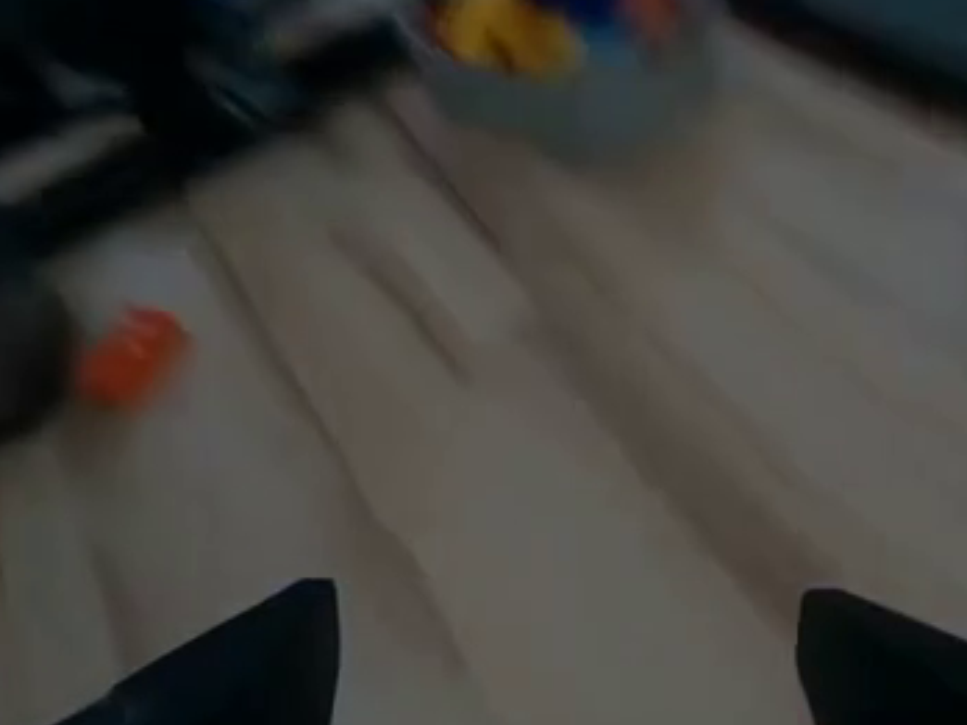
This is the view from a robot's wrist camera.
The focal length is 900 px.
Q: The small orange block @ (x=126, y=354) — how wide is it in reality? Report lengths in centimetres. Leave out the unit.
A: 4.7
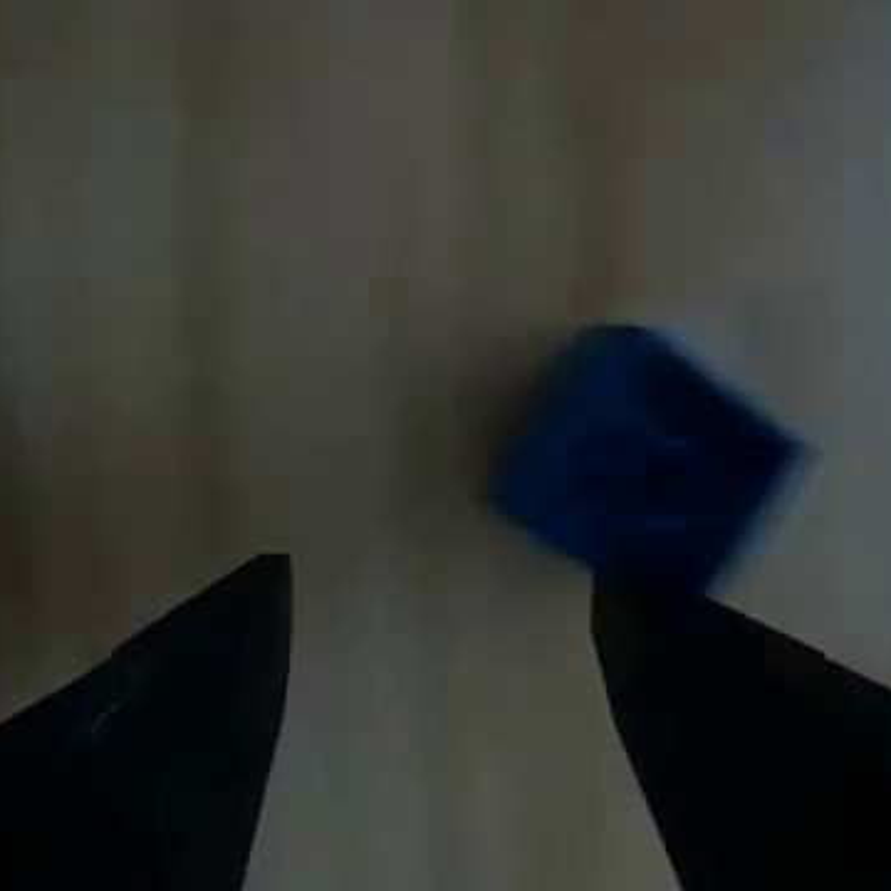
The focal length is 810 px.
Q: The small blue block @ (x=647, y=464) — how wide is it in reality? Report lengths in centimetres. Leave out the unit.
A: 3.8
